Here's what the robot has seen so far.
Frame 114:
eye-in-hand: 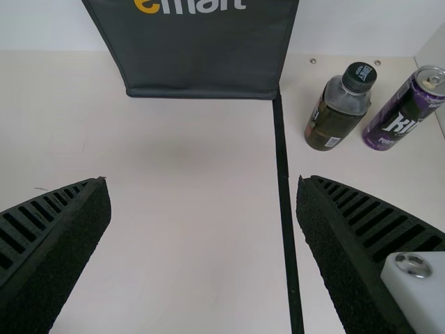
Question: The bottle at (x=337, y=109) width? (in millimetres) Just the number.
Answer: 66

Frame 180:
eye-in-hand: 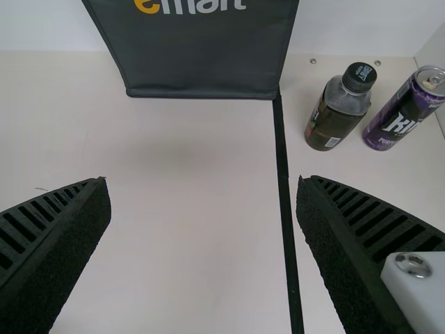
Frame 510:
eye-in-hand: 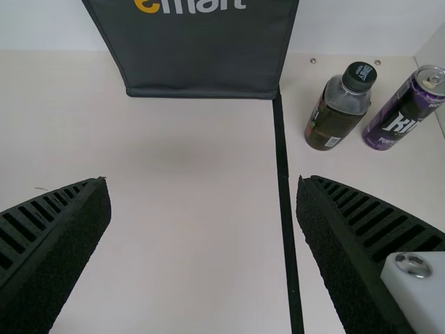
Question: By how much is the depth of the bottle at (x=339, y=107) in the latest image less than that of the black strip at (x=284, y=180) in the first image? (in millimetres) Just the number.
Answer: 84

